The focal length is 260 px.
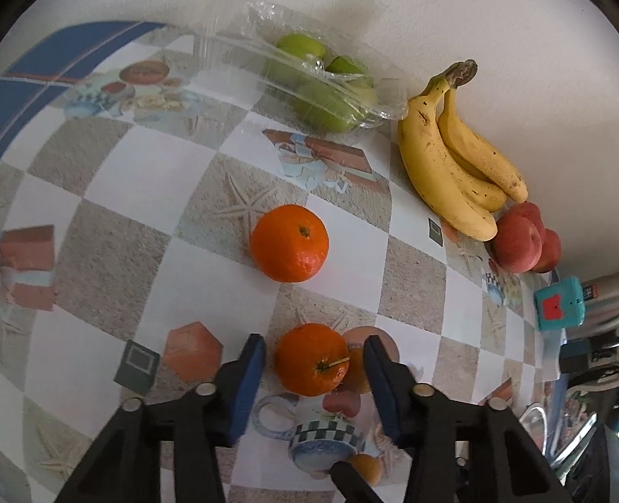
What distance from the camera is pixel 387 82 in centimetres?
19.8

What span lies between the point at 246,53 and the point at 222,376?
19.4cm

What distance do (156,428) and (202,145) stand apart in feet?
0.514

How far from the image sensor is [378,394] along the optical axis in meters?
0.085

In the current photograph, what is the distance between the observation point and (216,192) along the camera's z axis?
143 millimetres

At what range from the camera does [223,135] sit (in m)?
0.159

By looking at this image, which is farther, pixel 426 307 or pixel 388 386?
pixel 426 307

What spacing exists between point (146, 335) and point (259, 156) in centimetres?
12.8

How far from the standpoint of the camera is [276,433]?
113 mm

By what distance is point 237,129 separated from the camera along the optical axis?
167 millimetres

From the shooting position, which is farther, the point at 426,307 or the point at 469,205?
the point at 469,205

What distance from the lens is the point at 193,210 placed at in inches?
5.29

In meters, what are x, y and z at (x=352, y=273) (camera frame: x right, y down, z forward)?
(0.027, 0.014, 0.163)

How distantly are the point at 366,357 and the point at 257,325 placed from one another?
0.059 m

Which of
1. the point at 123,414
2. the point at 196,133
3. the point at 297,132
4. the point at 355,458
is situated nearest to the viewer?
the point at 123,414

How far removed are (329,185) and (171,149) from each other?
111 mm

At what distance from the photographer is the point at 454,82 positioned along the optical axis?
0.176 metres

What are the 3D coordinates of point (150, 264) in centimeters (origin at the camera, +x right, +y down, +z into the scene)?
(-8.3, 0.5, 11.6)

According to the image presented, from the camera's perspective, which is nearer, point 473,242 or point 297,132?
point 297,132

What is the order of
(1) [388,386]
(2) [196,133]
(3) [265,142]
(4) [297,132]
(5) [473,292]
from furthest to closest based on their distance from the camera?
(5) [473,292] → (4) [297,132] → (3) [265,142] → (2) [196,133] → (1) [388,386]

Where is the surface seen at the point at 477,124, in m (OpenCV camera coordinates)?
(0.216, -0.170, 0.256)

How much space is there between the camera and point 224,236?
0.138 meters

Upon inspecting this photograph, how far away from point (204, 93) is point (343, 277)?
0.594 ft
